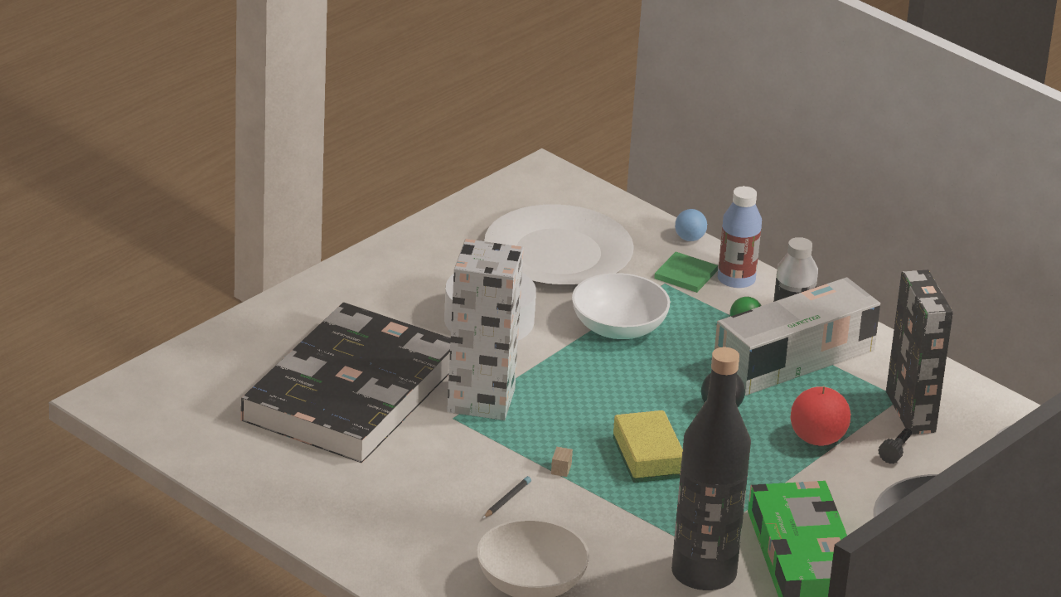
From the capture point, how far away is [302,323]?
14.625 ft

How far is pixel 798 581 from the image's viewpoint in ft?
13.129

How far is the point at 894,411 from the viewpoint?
4.363 m

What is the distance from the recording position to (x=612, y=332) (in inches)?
174.29

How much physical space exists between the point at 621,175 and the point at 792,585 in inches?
96.59

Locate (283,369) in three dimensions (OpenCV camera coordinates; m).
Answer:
(-0.301, 0.087, 4.310)

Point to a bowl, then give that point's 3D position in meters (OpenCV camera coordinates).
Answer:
(532, 558), at (0.002, 0.300, 4.065)

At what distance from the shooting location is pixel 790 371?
440.0cm

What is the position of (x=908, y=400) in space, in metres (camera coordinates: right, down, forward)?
(0.462, 0.125, 4.314)

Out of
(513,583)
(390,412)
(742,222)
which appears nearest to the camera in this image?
(513,583)

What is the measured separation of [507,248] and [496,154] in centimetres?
219.8

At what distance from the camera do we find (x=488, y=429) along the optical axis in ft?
14.057

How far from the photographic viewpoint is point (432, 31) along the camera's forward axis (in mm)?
6804

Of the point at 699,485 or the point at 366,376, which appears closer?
the point at 699,485

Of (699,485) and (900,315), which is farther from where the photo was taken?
(900,315)

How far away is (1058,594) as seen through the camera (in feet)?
12.466

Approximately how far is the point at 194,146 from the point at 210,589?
1.300 m

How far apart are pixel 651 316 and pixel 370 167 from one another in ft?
6.368
